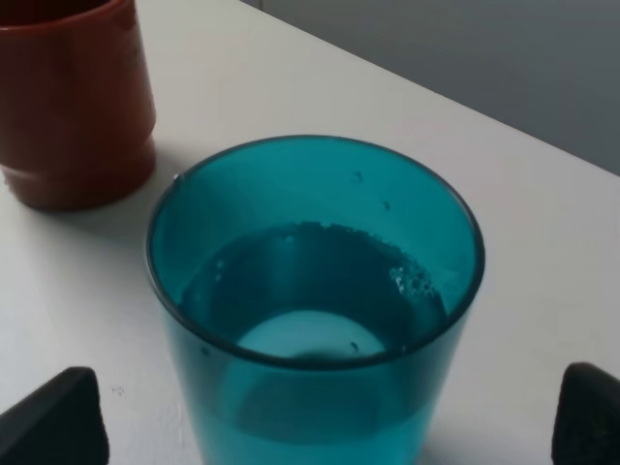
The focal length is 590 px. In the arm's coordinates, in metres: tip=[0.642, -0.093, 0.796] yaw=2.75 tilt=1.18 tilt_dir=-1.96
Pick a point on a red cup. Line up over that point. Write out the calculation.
Red cup: at (78, 110)
Where the gripper would land: below the picture
Offset right in the picture: about -0.094 m
Offset up in the picture: about 0.145 m
Picture right, in the arm's axes = (cos(yaw), sin(yaw)) = (cos(2.75), sin(2.75)) = (-0.924, 0.382)
Picture up, in the arm's axes = (-sin(yaw), cos(yaw)) = (-0.382, -0.924)
Move = offset right * picture right + offset up * picture up = -0.094 * (-0.924, 0.382) + 0.145 * (-0.382, -0.924) = (0.031, -0.170) m
Goal = tip + move = (0.642, -0.093) + (0.031, -0.170) = (0.673, -0.263) m
Distance to move = sqrt(0.031^2 + (-0.170)^2) = 0.173 m
Lined up to begin with (within 0.02 m)? 0.173 >= 0.02, so no
